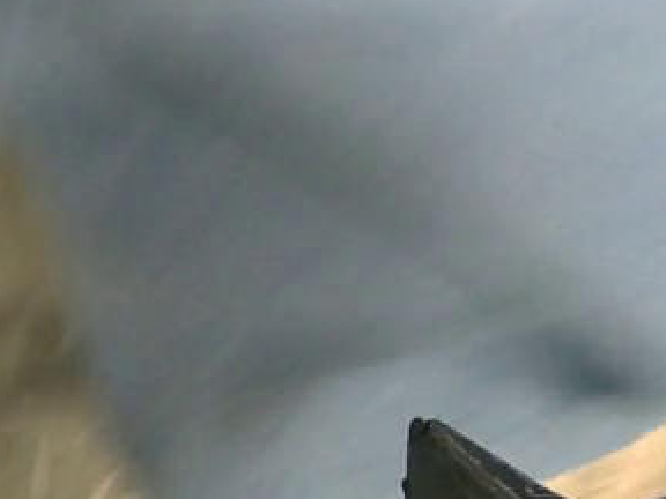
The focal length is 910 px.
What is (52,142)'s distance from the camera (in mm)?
198

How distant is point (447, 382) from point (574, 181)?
0.245 ft

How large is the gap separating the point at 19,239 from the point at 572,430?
0.212 m

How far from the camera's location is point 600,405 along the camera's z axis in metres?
0.333

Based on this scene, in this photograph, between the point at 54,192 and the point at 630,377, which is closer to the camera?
the point at 54,192

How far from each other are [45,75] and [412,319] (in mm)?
129

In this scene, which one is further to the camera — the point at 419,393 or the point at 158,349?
the point at 419,393

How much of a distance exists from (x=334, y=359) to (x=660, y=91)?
0.470ft

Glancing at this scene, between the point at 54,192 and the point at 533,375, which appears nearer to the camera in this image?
the point at 54,192

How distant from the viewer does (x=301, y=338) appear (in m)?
0.249

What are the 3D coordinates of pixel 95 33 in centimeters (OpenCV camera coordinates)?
(-5.3, -4.8, 20.0)

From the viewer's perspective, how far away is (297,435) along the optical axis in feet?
0.839

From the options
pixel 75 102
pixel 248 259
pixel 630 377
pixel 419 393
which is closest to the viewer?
pixel 75 102

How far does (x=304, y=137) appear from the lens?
0.778ft

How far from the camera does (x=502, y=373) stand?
30.0 cm

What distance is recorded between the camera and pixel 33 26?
191mm

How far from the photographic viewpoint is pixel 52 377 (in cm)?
20.8

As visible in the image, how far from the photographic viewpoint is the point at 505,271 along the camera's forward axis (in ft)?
0.944

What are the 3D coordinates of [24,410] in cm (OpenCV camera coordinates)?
(-7.3, 3.8, 20.6)

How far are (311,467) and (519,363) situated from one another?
8.2cm

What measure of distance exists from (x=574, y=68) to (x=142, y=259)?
148 mm

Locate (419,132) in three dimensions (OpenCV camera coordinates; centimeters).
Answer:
(2.3, -3.2, 25.8)

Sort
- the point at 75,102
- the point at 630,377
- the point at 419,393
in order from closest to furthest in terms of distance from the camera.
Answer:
the point at 75,102, the point at 419,393, the point at 630,377
